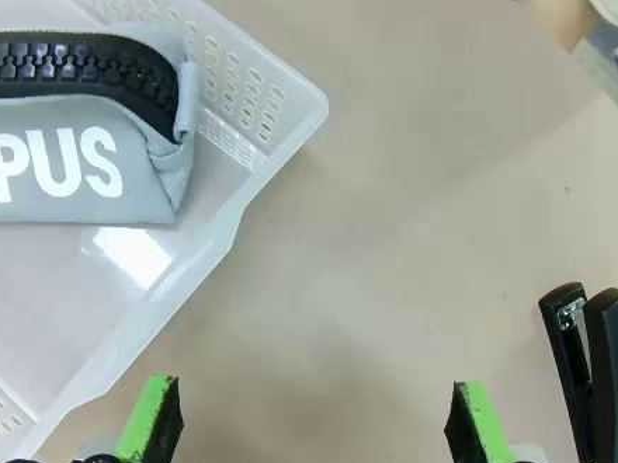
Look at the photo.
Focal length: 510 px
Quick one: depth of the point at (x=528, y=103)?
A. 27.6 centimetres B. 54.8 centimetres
A. 27.6 centimetres

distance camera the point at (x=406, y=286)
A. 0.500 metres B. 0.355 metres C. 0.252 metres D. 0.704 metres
C. 0.252 metres

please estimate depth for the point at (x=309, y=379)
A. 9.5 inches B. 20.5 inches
A. 9.5 inches

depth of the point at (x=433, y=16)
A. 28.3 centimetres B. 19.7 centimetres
A. 28.3 centimetres

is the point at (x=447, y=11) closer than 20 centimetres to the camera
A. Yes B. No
B. No

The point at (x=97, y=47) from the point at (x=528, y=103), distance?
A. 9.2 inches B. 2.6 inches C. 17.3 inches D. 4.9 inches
A. 9.2 inches

